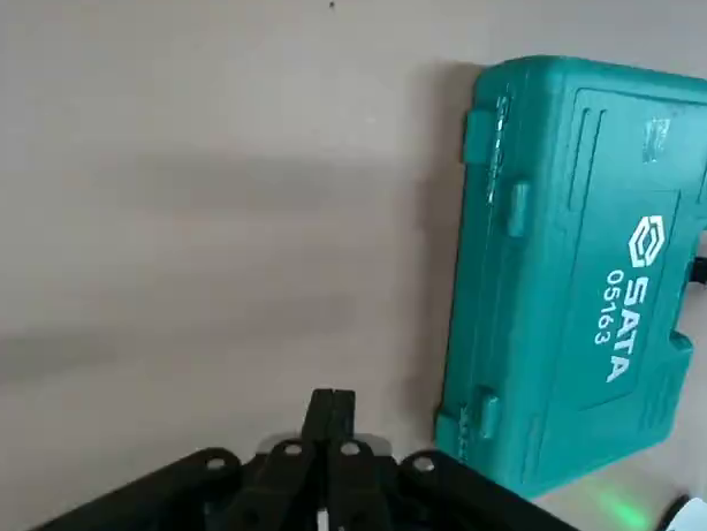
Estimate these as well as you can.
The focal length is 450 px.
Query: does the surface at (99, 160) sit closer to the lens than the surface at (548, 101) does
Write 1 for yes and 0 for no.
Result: 1
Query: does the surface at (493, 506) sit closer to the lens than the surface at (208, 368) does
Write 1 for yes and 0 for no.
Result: 1
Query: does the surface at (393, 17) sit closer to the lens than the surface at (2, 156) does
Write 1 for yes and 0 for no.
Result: 0
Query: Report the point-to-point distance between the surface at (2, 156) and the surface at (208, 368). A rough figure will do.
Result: Approx. 15 cm.
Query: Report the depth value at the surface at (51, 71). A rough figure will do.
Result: Approx. 20 cm.
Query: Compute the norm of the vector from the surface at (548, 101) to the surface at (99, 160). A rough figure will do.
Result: Approx. 25 cm.
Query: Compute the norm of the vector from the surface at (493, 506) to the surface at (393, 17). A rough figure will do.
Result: Approx. 27 cm.
